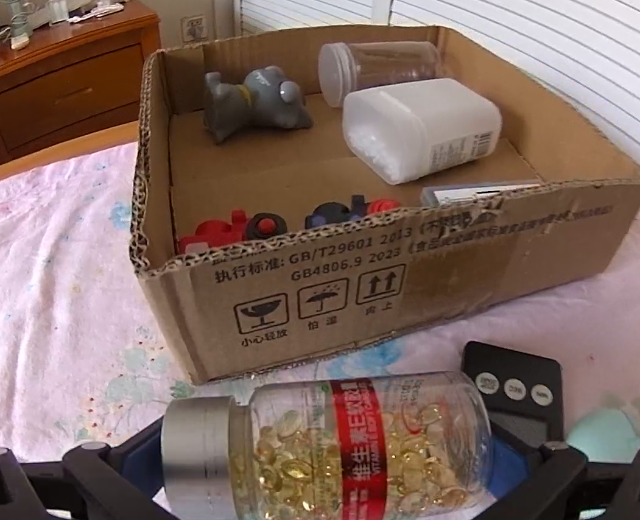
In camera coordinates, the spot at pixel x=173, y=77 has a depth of 32cm.
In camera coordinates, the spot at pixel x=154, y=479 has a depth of 10cm.
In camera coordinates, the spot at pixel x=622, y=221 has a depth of 21cm.
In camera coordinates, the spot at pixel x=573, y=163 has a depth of 25cm.
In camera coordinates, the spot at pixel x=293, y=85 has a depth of 30cm.
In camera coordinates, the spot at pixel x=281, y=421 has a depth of 11cm.
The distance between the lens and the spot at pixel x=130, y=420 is 18cm.
